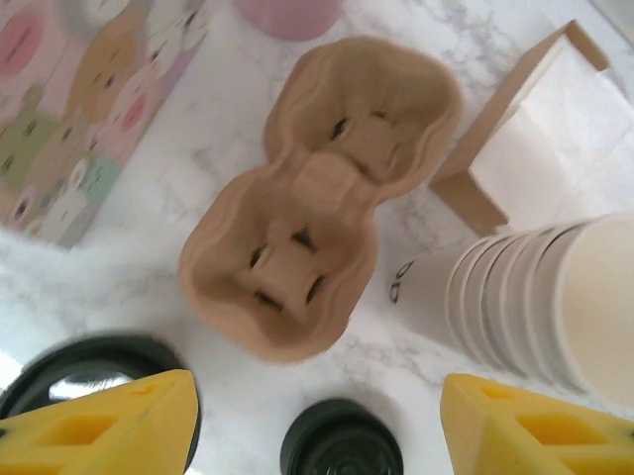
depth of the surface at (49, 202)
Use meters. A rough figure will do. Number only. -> 0.21
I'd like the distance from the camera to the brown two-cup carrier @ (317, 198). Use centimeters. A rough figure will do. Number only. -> 23
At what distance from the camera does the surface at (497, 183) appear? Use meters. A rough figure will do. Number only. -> 0.33
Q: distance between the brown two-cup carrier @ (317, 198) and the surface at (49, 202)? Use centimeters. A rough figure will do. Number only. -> 15
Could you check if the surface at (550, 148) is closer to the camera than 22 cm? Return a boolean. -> false
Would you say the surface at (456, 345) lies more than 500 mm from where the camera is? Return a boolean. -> false
